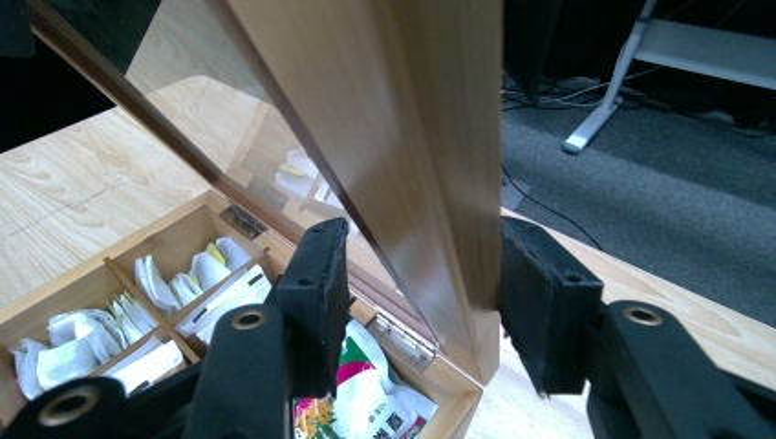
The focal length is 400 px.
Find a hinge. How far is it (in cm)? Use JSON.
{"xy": [394, 337], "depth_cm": 20.8}
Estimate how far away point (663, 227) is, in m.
1.253
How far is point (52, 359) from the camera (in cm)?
21.1
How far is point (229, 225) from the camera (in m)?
0.270
